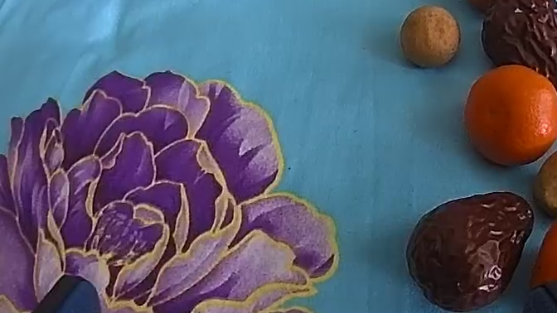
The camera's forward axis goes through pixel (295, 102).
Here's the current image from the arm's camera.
1. pos of the dark wrinkled date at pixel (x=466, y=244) relative to cam, x right, y up, z backward, in inches
(1.8, -1.3, -5.4)
